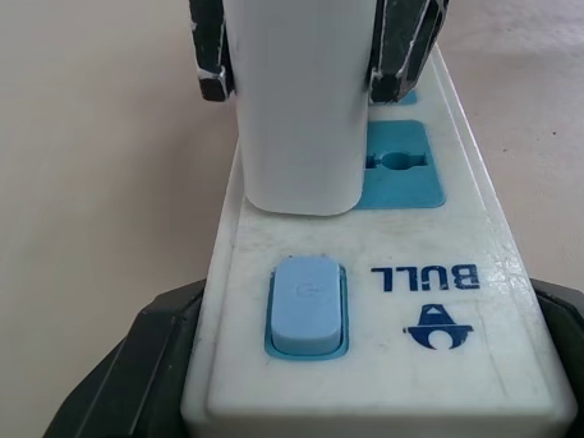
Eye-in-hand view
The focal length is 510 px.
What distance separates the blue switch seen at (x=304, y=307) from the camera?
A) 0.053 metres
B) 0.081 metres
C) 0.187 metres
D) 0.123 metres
B
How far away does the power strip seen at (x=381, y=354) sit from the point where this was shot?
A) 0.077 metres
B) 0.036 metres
A
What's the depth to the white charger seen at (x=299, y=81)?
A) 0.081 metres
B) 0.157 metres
A
